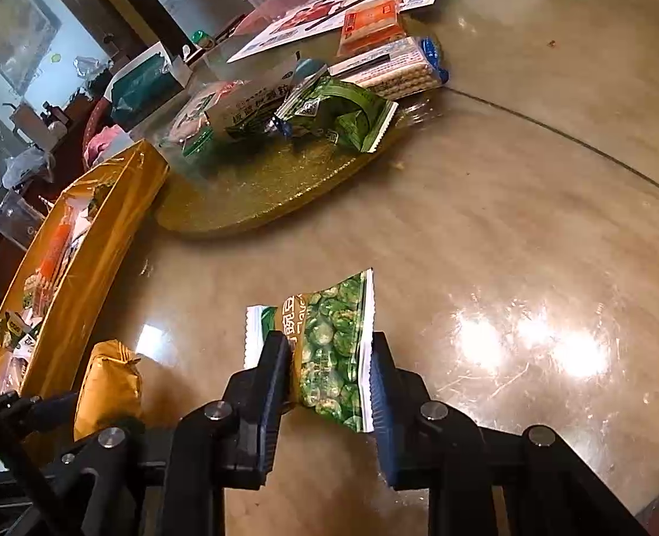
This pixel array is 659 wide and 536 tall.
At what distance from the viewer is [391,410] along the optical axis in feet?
0.261

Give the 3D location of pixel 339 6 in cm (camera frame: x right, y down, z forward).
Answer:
(1.5, -36.2, 40.5)

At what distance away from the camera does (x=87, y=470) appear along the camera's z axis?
0.053 meters

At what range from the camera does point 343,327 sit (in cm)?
11.2

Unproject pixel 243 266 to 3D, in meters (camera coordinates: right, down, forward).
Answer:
(-0.058, -0.001, 0.239)

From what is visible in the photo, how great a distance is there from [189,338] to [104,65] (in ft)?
5.408

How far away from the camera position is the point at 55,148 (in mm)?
1081

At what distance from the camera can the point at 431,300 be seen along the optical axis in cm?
16.4

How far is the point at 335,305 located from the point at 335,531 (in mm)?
101

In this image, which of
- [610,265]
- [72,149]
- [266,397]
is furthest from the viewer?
[72,149]

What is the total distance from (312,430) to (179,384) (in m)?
0.102

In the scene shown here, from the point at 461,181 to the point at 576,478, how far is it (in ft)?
0.555

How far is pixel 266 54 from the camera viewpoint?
414mm

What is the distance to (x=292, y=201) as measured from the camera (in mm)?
224

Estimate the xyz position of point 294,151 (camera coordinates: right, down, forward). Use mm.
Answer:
(-26, -84, 251)

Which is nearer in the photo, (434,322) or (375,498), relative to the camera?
(375,498)

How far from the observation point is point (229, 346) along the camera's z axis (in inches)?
8.14

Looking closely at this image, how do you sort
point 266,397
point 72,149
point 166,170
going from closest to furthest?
point 266,397, point 166,170, point 72,149

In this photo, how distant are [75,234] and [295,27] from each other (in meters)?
0.397

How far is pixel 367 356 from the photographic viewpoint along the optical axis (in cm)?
10.4

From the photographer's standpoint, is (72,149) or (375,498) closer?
(375,498)

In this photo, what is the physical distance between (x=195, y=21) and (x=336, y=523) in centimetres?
220.0

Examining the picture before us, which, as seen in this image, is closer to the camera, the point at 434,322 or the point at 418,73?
the point at 434,322
